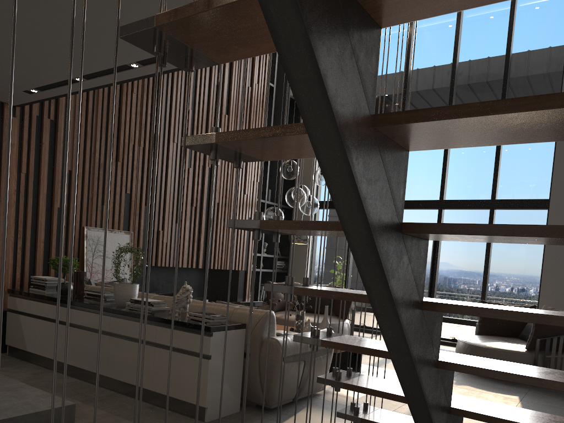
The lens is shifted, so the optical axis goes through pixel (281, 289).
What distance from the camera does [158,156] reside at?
6.82 metres

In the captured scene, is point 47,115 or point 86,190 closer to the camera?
point 47,115

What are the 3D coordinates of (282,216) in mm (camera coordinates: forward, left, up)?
(5608, -10, 852)

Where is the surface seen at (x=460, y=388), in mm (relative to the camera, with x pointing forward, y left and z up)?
(5197, -1921, -1057)

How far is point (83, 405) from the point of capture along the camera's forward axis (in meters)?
3.29

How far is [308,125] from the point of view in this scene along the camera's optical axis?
3.31ft

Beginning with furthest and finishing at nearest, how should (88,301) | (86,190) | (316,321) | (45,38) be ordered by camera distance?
(316,321) > (86,190) > (88,301) > (45,38)

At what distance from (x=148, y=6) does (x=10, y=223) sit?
3.34 m

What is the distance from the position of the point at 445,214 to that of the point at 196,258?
4438 mm

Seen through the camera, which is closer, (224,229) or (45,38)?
(45,38)

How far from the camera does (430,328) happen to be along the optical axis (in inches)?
63.9

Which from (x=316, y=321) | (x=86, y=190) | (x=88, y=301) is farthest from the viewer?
(x=316, y=321)

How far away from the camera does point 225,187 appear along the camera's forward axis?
8.01 m

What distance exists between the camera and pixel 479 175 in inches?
324

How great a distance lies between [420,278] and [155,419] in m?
2.58

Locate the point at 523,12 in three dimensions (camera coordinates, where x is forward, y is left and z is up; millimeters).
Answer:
(7853, -3934, 4513)

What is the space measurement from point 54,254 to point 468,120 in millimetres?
5559

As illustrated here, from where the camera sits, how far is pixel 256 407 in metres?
3.95

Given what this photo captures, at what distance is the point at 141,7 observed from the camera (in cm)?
288

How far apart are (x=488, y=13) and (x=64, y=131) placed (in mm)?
7121

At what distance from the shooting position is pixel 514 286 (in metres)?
7.94

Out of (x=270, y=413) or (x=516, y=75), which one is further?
(x=516, y=75)

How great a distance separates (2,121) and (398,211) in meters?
5.24
